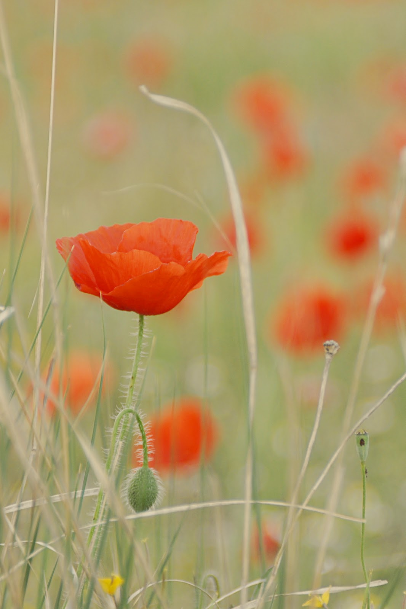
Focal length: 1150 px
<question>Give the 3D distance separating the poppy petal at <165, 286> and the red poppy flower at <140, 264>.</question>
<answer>19mm</answer>
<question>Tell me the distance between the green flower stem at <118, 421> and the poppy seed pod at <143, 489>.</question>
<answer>44mm</answer>
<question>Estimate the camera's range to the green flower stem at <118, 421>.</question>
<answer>449mm</answer>
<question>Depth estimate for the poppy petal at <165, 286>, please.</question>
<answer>466mm</answer>
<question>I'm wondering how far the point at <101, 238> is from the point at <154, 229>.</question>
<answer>27mm</answer>
